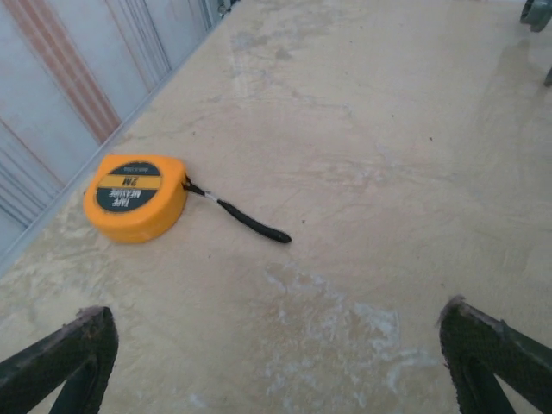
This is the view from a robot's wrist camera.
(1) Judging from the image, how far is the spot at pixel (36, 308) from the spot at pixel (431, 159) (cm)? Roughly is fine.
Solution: It's about 25 cm.
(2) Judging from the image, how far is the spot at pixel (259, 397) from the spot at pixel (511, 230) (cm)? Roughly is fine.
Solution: It's about 16 cm.
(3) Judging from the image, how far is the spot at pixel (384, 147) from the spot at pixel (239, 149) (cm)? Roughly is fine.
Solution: It's about 10 cm.
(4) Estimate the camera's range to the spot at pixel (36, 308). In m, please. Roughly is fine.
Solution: The depth is 0.19 m.
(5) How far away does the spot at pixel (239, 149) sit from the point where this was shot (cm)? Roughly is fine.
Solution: Depth: 24 cm.
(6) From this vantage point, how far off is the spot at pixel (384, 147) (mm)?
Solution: Around 230 mm.
